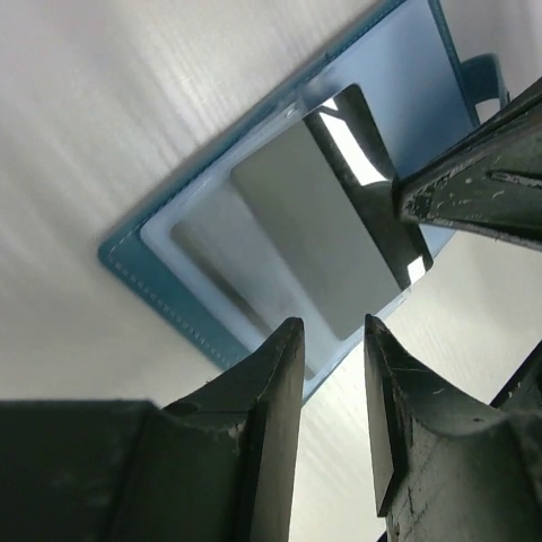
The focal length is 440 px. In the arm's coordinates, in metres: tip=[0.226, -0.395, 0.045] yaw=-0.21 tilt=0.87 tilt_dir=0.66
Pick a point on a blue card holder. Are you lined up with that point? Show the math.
Blue card holder: at (398, 55)
Spot straight below the gripper: (297, 311)
Gap right in the image: about 0.048 m
Gap up in the image: about 0.095 m
Image right, in the arm's axes = (cos(yaw), sin(yaw)) = (cos(-0.21), sin(-0.21)) = (0.978, -0.208)
Image up, in the arm's axes = (-sin(yaw), cos(yaw)) = (0.208, 0.978)
Move = gap right * image right + gap up * image up = 0.048 * (0.978, -0.208) + 0.095 * (0.208, 0.978) = (0.067, 0.083) m
New position = tip + move = (0.226, -0.395) + (0.067, 0.083) = (0.293, -0.312) m
Distance to move = sqrt(0.067^2 + 0.083^2) = 0.107 m
Lined up (within 0.02 m)? 0.107 >= 0.02, so no
